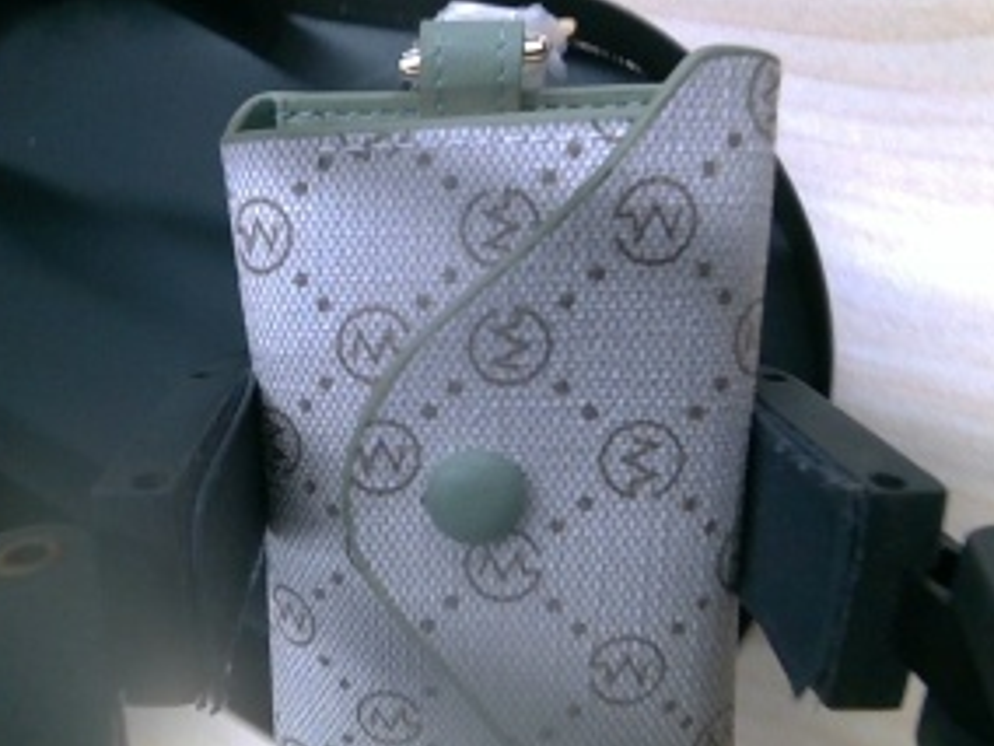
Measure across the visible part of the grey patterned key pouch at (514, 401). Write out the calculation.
Physical size ≈ 5.2 cm
Opposite edges: (264, 401), (750, 401)
Size in pixels = 750 - 264 = 486 px
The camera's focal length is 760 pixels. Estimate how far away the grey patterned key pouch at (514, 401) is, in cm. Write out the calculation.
Distance = focal length * physical size / size in pixels = 760 * 5.2 / 486 = 8.1 cm
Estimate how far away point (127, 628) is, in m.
0.068
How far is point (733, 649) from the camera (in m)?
0.087
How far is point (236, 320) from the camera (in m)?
0.191
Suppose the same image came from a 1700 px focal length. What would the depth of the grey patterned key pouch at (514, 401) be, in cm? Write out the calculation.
Distance = focal length * physical size / size in pixels = 1700 * 5.2 / 486 = 18.2 cm
